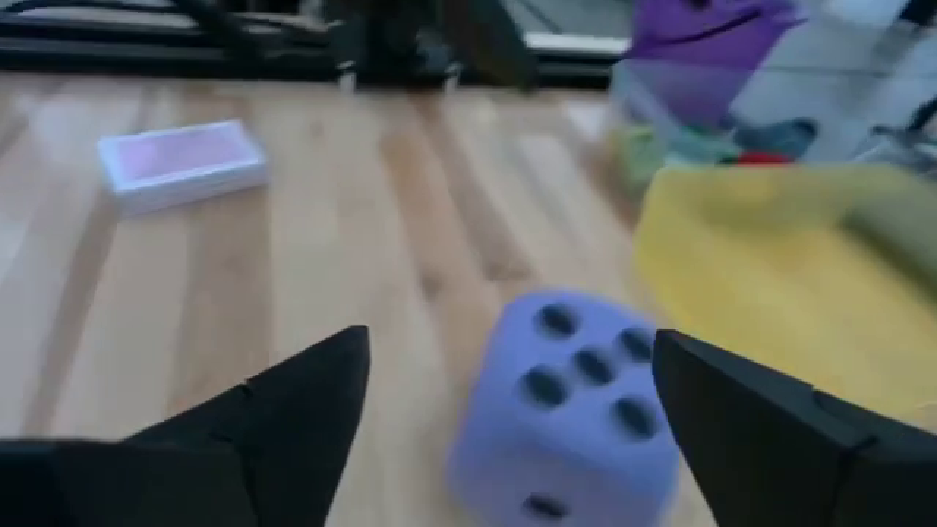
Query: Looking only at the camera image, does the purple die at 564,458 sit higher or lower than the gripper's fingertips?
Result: lower
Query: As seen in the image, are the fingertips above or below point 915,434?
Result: above
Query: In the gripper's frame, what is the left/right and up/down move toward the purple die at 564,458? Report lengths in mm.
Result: right by 20 mm / down by 58 mm
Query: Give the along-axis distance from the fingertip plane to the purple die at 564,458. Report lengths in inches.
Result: approx. 1.1 in
